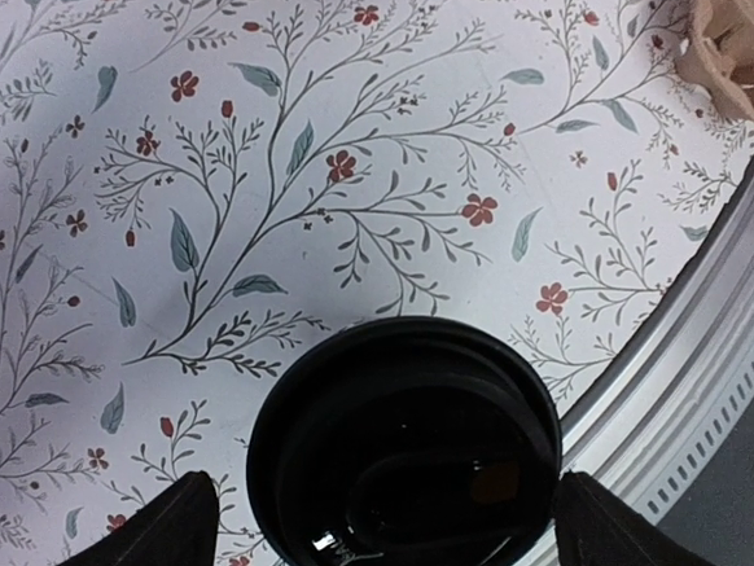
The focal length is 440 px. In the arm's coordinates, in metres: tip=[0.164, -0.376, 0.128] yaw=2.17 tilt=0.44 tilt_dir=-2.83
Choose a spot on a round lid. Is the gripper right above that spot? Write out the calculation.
Round lid: pixel (404, 455)
Going straight down, the gripper lands at: (384, 494)
Gap right in the picture ≈ 0.004 m
Gap up in the picture ≈ 0.011 m
Picture right, in the arm's axes = (cos(yaw), sin(yaw)) = (cos(2.17), sin(2.17)) = (-0.564, 0.826)
Picture up, in the arm's axes = (-sin(yaw), cos(yaw)) = (-0.826, -0.564)
Move = gap right × picture right + gap up × picture up = 0.004 × (-0.564, 0.826) + 0.011 × (-0.826, -0.564) = (-0.011, -0.003) m
Target = tip + move = (0.164, -0.376) + (-0.011, -0.003) = (0.153, -0.379) m
Length of the move = √((-0.011)² + (-0.003)²) = 0.011 m
Lined up (within 0.02 m)? 0.011 < 0.02, so yes
